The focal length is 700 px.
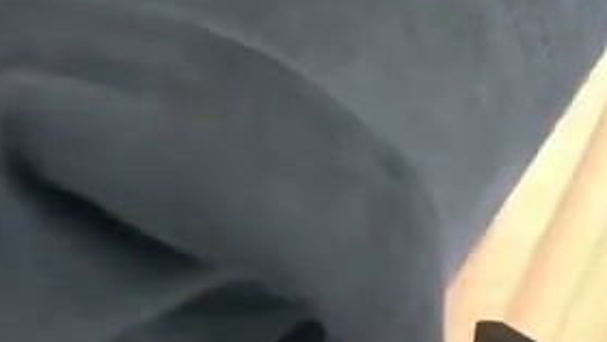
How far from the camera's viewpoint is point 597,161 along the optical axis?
0.220 m

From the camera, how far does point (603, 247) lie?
0.240 m

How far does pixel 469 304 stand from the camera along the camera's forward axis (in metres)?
0.221

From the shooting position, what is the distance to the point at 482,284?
219mm

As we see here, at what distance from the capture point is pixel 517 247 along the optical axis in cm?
21.9

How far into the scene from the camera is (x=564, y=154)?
0.211 metres

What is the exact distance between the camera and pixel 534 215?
217mm
